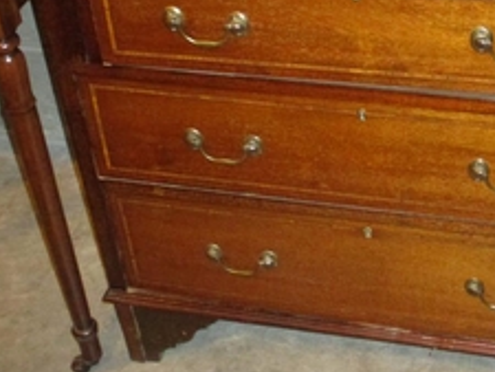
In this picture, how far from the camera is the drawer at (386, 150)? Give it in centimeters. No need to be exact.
Around 169 cm.
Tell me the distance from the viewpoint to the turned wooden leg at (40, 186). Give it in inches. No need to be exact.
Around 72 in.
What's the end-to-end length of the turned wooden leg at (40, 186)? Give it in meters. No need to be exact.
Around 0.43 m.
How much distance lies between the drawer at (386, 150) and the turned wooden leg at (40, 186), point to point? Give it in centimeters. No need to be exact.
Around 48 cm.
